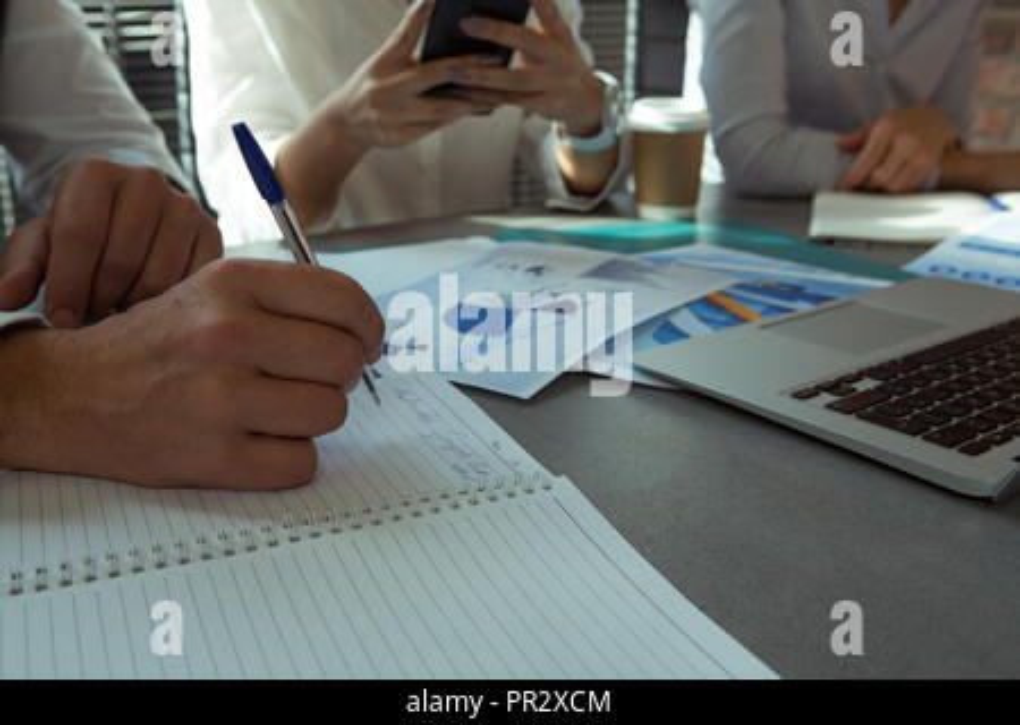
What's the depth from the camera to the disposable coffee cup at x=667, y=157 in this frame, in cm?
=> 107.7 cm
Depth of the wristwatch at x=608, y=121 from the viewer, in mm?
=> 1155 mm
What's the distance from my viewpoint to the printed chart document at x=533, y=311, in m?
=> 0.856 m
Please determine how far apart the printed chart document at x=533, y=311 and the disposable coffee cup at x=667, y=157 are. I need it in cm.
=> 28.0 cm
